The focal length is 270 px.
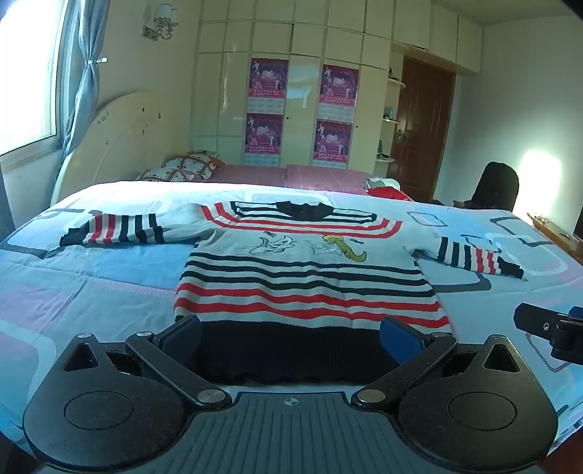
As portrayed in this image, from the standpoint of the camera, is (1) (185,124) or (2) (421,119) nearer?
(1) (185,124)

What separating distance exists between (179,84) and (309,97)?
4.516 ft

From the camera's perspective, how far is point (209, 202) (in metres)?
0.74

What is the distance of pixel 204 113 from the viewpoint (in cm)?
264.6

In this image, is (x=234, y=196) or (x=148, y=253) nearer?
(x=148, y=253)

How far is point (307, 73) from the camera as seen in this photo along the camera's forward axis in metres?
2.48

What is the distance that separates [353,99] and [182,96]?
72.16 inches

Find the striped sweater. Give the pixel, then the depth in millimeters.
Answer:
(305, 276), 466 millimeters

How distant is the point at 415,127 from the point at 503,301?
11.817 ft

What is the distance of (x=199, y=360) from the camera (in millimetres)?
293

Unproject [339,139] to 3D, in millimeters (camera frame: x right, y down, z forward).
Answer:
(545, -1307, 2899)

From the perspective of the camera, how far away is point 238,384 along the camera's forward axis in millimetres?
283

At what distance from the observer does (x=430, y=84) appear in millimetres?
2888

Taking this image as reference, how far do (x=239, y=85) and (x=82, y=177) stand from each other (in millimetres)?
2102

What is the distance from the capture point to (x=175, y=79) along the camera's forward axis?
1.98 m

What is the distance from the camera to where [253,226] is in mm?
620

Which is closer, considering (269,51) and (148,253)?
(148,253)

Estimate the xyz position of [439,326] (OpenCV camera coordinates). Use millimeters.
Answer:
(229, 111, 371)
